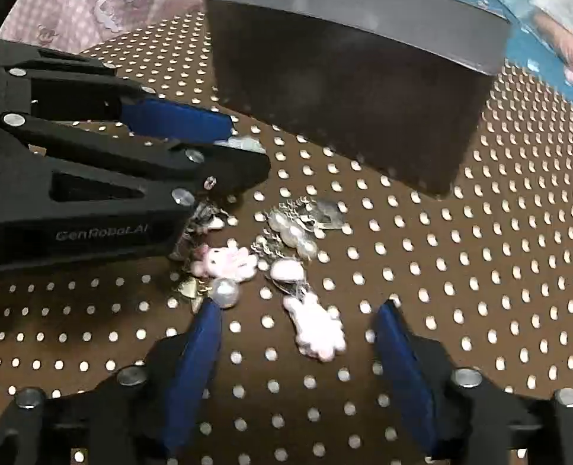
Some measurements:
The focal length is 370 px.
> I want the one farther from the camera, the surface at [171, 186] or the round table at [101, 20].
I'd need a view that shows the round table, and this one doesn't.
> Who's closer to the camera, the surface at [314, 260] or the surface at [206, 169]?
The closer one is the surface at [206, 169].
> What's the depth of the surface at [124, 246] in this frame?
The depth is 8.7 centimetres.
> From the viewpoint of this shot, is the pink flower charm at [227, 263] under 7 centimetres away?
no
